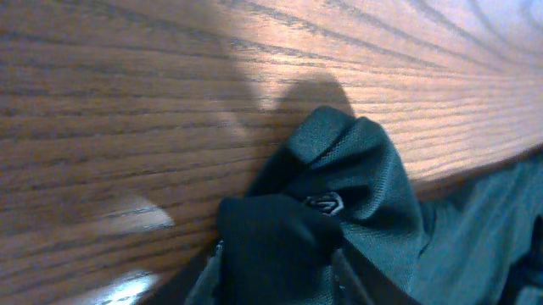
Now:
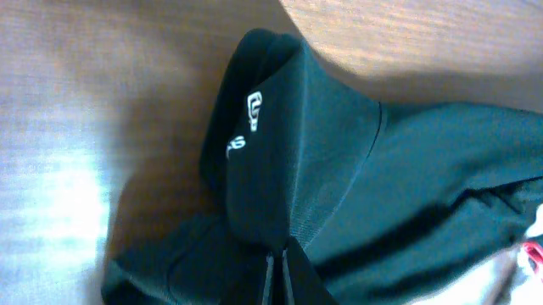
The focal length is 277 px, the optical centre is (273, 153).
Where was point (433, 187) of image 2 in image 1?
[482, 285]
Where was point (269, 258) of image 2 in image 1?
on the gripper
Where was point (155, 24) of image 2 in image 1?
[139, 220]
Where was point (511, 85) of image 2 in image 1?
[532, 150]
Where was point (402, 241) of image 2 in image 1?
out of view
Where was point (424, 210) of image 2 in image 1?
out of view
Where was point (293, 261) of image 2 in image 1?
on the gripper
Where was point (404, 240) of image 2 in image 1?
out of view
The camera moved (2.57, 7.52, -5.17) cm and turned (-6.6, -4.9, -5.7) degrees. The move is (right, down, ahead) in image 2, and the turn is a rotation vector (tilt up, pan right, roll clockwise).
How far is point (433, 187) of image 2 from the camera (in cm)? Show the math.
Same point in image 1: (482, 285)
Lens distortion: small
With the camera's turn undone = (482, 285) rotated by (6.6, 4.9, 5.7) degrees = (496, 276)
Shift in y = 276 − 187 = 89 px
Pixels from centre = 276 − 153 = 123 px
Depth = (focal length × move down − pixels from centre × move ahead) / shift = (277 × 7.52 − 123 × (-5.17)) / 89 = (2083.04 − (-635.91)) / 89 = 2718.95 / 89 = 30.5 cm
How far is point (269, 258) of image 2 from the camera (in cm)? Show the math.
Same point in image 1: it moves with the camera, so can't triangulate
Depth by eye ≈ 8.3 cm
